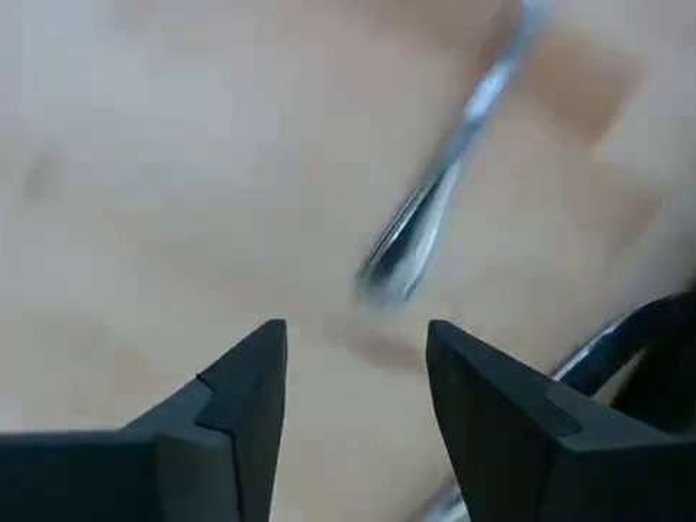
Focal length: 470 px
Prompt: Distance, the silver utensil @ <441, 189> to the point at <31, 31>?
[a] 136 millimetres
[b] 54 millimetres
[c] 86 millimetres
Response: [a]

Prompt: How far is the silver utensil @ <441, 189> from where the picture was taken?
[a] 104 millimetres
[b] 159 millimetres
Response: [b]

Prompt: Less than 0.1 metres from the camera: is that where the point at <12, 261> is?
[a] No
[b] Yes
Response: [a]

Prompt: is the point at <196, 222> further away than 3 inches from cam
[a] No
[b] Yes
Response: [b]

